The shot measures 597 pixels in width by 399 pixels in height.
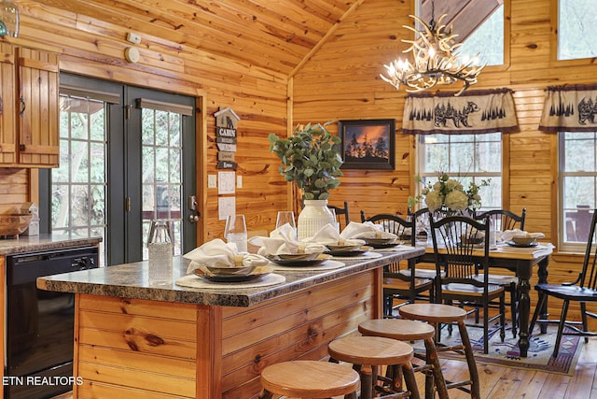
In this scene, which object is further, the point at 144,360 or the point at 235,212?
the point at 235,212

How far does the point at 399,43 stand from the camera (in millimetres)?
6820

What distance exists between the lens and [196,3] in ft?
17.4

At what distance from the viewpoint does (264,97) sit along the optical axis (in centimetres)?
695

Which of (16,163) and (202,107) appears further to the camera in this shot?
(202,107)

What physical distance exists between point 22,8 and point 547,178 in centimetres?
481

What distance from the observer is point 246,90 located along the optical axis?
6.61 m

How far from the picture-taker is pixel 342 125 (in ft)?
23.2

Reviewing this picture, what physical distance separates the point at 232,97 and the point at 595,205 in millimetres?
3694

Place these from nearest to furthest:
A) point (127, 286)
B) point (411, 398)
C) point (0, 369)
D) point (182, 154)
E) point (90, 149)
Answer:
1. point (127, 286)
2. point (411, 398)
3. point (0, 369)
4. point (90, 149)
5. point (182, 154)

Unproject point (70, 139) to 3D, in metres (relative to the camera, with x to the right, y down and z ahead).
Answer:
(-1.64, -0.43, 4.57)

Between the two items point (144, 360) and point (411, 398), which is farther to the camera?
point (411, 398)

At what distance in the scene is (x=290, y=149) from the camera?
2.94 metres

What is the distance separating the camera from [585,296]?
4543 millimetres

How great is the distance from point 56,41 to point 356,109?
139 inches

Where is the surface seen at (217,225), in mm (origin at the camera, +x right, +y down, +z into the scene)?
(-781, 253, 6148)

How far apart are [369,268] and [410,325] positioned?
0.33 m

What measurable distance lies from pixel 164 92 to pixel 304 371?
12.9ft

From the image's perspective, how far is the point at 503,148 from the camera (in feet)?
20.9

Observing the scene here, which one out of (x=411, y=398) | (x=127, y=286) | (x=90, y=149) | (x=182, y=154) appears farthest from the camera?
(x=182, y=154)

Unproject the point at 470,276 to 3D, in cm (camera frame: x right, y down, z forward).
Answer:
(136, 60, 502)

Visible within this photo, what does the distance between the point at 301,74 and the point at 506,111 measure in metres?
2.35

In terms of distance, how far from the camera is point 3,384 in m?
3.55
